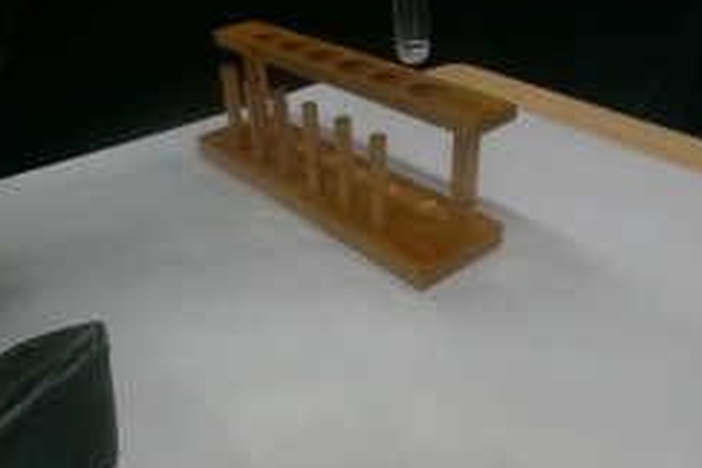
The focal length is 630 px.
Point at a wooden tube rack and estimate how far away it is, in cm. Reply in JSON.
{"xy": [417, 229], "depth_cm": 36.0}
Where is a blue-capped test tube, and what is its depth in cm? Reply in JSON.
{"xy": [411, 30], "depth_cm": 25.8}
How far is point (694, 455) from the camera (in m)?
0.250
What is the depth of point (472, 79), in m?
0.642
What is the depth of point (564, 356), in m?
0.297
